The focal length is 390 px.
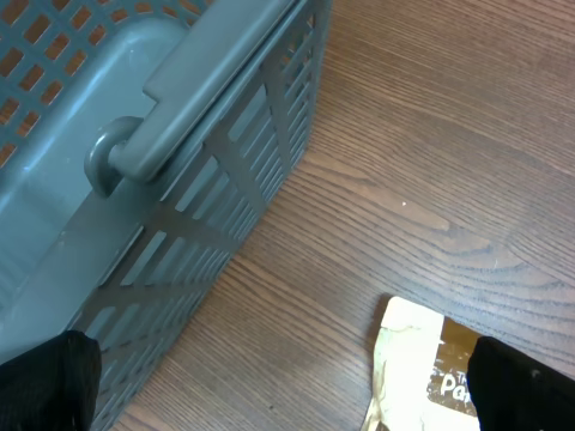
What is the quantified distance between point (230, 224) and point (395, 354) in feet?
0.558

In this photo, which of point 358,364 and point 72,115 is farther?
point 72,115

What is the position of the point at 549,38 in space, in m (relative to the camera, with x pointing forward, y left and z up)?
(0.375, -0.251, 0.169)

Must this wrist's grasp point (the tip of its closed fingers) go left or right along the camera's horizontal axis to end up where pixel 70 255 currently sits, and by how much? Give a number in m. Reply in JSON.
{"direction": "left", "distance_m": 0.063}

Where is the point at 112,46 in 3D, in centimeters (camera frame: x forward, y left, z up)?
(38.2, 17.5, 16.9)

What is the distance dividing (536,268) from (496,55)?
20.5 cm

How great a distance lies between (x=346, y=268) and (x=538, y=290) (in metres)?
0.161

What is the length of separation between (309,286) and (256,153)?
174 mm

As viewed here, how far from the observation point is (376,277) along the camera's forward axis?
347 millimetres

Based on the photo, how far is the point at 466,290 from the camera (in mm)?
337

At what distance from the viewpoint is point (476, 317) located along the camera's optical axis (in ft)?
1.090

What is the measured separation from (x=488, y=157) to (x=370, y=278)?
15.5cm

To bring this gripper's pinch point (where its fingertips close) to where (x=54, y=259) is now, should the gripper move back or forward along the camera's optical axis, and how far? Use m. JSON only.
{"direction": "forward", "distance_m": 0.021}

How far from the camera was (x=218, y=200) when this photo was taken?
7.88 inches

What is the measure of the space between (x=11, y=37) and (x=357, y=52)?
0.307m

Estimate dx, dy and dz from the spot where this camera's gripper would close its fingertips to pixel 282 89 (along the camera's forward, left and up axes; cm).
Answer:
(9.5, 0.0, 9.6)

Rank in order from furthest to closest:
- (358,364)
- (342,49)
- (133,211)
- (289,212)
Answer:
(342,49)
(289,212)
(358,364)
(133,211)

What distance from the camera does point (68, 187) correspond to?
14.74 inches

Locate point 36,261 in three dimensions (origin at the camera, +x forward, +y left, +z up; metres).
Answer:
(0.363, 0.239, -0.044)

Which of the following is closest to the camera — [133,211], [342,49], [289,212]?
[133,211]

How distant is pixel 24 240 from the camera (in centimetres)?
36.8

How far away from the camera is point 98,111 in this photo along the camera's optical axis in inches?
15.15

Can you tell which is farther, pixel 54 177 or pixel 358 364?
pixel 54 177

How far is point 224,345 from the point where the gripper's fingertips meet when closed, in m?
0.273

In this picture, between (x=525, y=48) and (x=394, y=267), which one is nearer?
(x=394, y=267)

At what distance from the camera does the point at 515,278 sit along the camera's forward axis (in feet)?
1.099

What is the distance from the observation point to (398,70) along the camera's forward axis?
0.384 m
